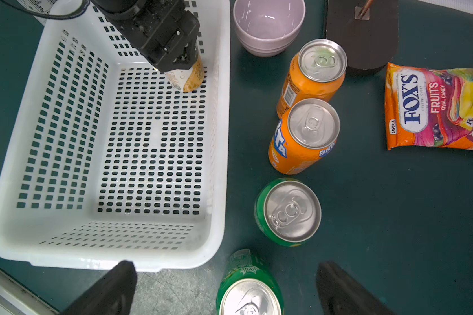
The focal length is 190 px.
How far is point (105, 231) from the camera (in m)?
0.26
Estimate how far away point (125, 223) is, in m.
0.29
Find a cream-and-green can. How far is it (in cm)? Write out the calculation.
Pixel: (189, 81)
Edge pixels: (174, 86), (201, 61)
Size in the image = √((201 - 174)² + (86 - 61)²) = 37 px
True size ≈ 6.1 cm
Depth = focal length · true size / size in the image = 190 · 6.1 / 37 = 31.3 cm
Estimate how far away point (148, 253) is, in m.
0.20
